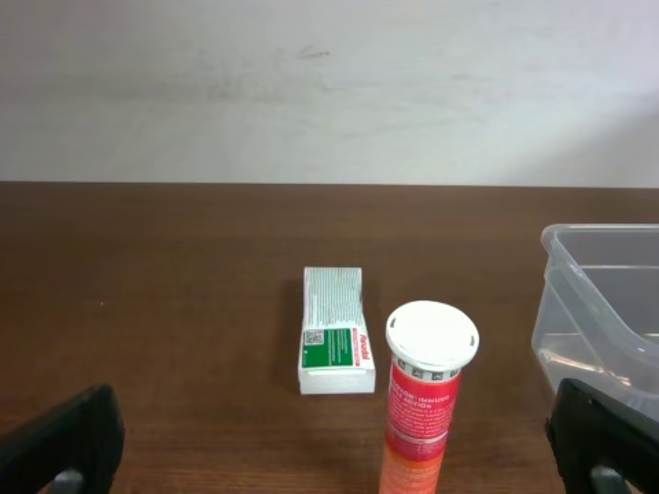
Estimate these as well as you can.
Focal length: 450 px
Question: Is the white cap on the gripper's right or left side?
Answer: Right

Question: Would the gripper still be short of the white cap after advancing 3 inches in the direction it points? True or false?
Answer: False

